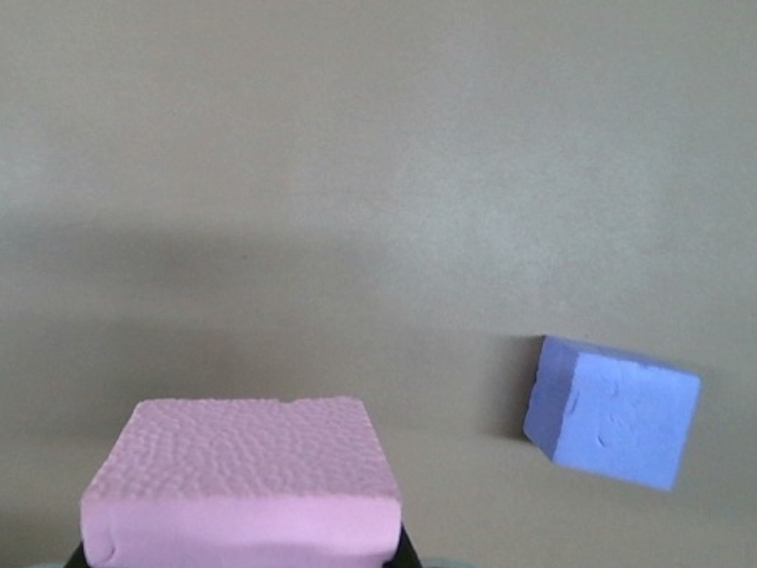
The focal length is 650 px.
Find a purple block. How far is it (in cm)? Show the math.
Pixel: (612, 408)
Opposite edges: (595, 473), (625, 353)
Size in the image = √((625 - 595)² + (473 - 353)²) = 124 px
Physical size ≈ 6.1 cm
Depth = focal length × physical size / size in the image = 650 × 6.1 / 124 = 32.0 cm
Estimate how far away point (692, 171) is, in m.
0.357
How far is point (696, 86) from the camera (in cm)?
35.4
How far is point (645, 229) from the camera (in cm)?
36.1
